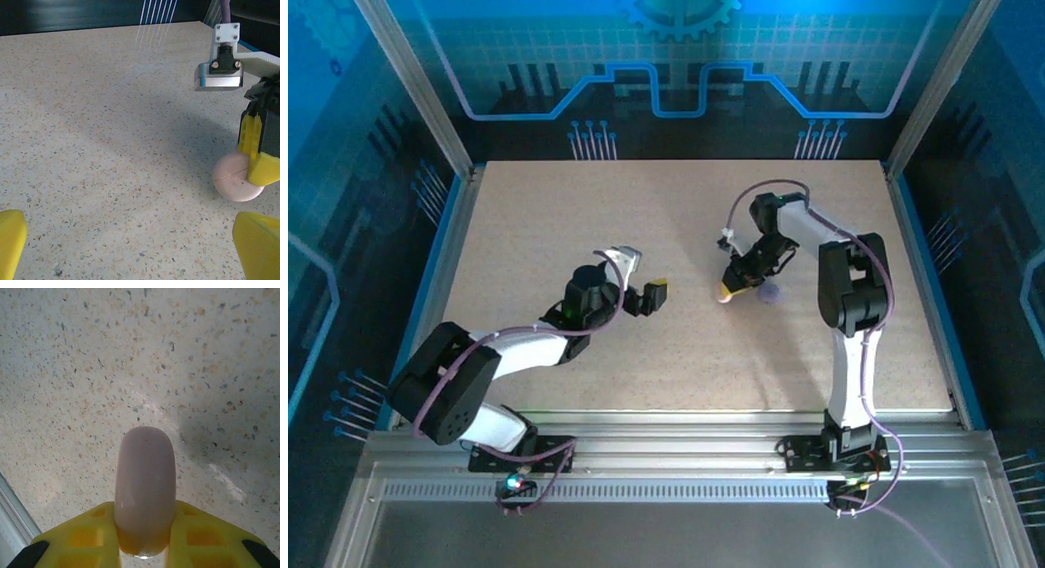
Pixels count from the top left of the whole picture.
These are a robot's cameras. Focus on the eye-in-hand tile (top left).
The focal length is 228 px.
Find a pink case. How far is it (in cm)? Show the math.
Position in the image: (235, 180)
Endpoints: (223, 156), (247, 200)
Span in pixels = sqrt((247 - 223)**2 + (200 - 156)**2) = 50 px
Real span ~ 4.8 cm
Distance = focal length * real span / span in pixels = 228 * 4.8 / 50 = 21.9 cm
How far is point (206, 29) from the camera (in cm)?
66.3
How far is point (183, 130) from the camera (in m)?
0.331
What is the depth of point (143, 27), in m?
0.584
